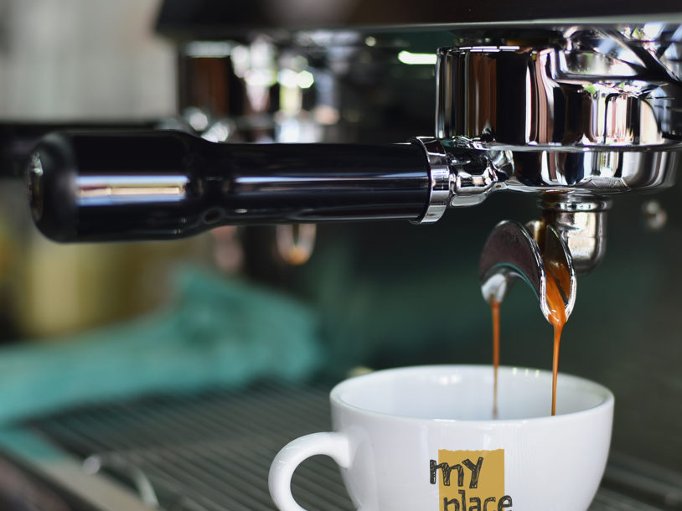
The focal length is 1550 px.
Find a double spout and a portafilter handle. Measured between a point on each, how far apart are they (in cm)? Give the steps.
Double spout: pixel (545, 252), depth ≈ 53.4 cm
Portafilter handle: pixel (215, 184), depth ≈ 45.3 cm
Offset across the image ≈ 10.2 cm
Depth offset = 53.4 - 45.3 = 8.1 cm
Straight-line distance = sqrt(offset across the image^2 + depth offset^2) = sqrt(10.2^2 + 8.1^2) = 13.0 cm
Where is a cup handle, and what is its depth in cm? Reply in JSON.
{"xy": [294, 508], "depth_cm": 53.7}
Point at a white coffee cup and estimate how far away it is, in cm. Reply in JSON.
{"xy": [457, 463], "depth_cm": 52.2}
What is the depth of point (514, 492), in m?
0.53
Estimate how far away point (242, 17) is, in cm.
65.1
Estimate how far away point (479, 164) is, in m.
0.50
